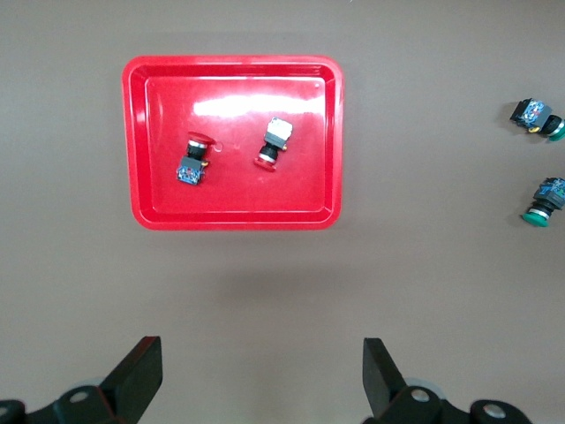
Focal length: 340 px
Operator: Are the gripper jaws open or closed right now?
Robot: Open, jaws well apart
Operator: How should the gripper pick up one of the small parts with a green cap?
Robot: Pinch gently across its body
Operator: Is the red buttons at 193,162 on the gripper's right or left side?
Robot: left
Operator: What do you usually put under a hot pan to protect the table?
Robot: A trivet
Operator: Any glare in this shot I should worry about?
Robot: Yes, there's a bright reflection streak across the upper part of the tray, but the objects are still visible.
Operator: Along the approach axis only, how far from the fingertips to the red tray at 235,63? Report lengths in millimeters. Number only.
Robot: 360
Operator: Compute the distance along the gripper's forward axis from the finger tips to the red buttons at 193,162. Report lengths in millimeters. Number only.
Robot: 371
